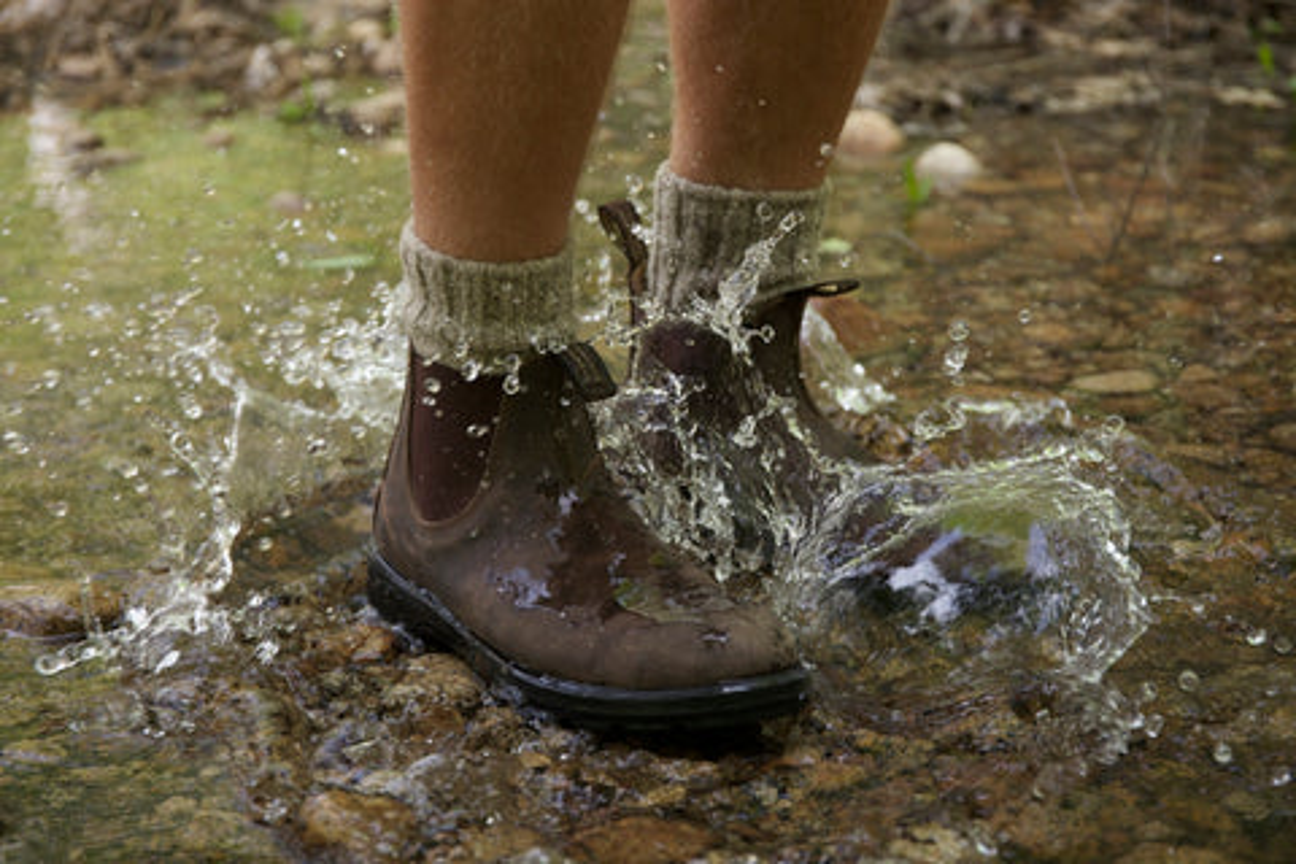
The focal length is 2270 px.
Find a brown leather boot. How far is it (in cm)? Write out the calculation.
Location: (560, 562)
Opposite edges: (403, 422), (754, 719)
Size in pixels = sqrt((754 - 403)**2 + (719 - 422)**2) = 460 px
Physical size ~ 25.6 cm
Distance = focal length * physical size / size in pixels = 2270 * 25.6 / 460 = 126.3 cm
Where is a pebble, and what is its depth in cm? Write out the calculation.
Location: (1116, 382)
Opposite edges: (1073, 384), (1159, 382)
Size in pixels = sqrt((1159 - 1073)**2 + (384 - 382)**2) = 86 px
Physical size ~ 6.4 cm
Distance = focal length * physical size / size in pixels = 2270 * 6.4 / 86 = 168.9 cm
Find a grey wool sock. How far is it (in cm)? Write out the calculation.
Location: (730, 241)
Opposite edges: (652, 247), (819, 233)
Size in pixels = sqrt((819 - 652)**2 + (247 - 233)**2) = 168 px
Physical size ~ 10.0 cm
Distance = focal length * physical size / size in pixels = 2270 * 10.0 / 168 = 135.1 cm
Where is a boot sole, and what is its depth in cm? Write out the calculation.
Location: (579, 692)
Opposite edges: (379, 611), (795, 708)
Size in pixels = sqrt((795 - 379)**2 + (708 - 611)**2) = 427 px
Physical size ~ 22.8 cm
Distance = focal length * physical size / size in pixels = 2270 * 22.8 / 427 = 121.2 cm
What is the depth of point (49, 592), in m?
1.34
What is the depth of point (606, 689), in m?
1.21
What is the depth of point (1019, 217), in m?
2.14
